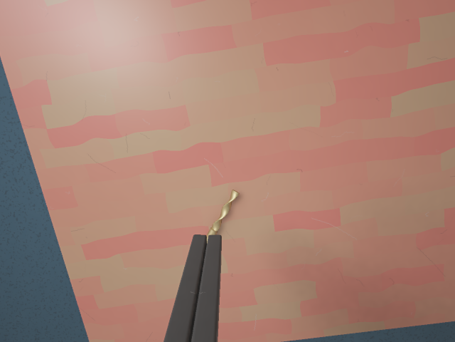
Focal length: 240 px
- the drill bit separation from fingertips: 10.4 cm
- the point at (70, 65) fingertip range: 20.5 cm
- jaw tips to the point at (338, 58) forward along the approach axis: 11.3 cm
